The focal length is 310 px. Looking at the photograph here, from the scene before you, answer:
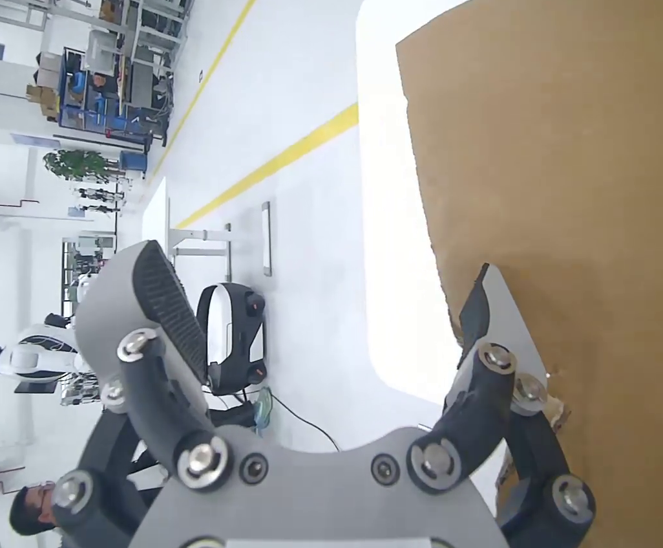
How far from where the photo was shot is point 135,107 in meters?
3.804

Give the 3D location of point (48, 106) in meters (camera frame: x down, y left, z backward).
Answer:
(-2.329, 3.982, -3.841)

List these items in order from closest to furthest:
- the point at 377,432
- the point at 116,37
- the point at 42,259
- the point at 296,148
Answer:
the point at 377,432 → the point at 296,148 → the point at 116,37 → the point at 42,259

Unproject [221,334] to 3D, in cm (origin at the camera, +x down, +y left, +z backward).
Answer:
(35.0, 63.0, -178.6)

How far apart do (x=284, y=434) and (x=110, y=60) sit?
4869 mm

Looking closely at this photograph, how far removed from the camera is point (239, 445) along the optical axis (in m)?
0.064

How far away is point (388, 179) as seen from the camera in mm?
424

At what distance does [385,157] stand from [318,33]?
60.24 inches

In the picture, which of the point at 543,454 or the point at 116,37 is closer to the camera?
the point at 543,454

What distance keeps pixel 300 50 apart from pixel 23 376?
2.094 m

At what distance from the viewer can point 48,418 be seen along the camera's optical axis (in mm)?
5050

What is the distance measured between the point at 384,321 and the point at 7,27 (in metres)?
6.760

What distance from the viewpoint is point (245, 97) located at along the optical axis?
2153 mm

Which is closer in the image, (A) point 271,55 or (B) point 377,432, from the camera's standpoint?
(B) point 377,432

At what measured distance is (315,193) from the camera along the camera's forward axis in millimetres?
1547

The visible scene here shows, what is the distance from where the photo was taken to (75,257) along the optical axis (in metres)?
5.302

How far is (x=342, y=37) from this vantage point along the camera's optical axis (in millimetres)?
1365

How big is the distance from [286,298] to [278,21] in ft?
5.706

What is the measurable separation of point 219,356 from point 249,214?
0.944 metres

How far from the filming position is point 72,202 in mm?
5313

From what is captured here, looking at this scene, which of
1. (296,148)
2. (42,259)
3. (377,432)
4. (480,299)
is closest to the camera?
(480,299)

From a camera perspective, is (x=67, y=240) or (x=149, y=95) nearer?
(x=149, y=95)

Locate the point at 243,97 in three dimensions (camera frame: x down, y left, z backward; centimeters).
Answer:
(-131.7, 65.9, -218.7)
